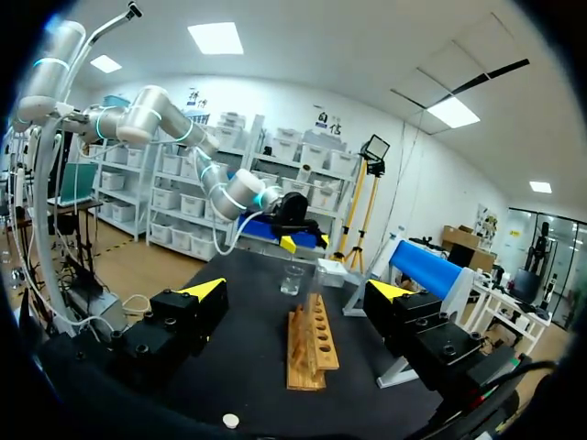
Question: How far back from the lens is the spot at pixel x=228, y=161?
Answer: Approximately 233cm.

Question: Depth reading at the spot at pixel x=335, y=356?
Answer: Approximately 25cm.

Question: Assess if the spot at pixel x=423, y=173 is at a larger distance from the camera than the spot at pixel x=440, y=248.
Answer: Yes.

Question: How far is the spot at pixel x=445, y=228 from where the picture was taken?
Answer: Approximately 259cm.

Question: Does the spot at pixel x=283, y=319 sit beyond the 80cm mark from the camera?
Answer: No.

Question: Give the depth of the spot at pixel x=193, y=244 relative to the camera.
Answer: Approximately 196cm.

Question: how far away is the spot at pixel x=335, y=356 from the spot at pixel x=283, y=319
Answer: Approximately 23cm.

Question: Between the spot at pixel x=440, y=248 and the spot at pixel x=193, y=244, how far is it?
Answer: Approximately 294cm.

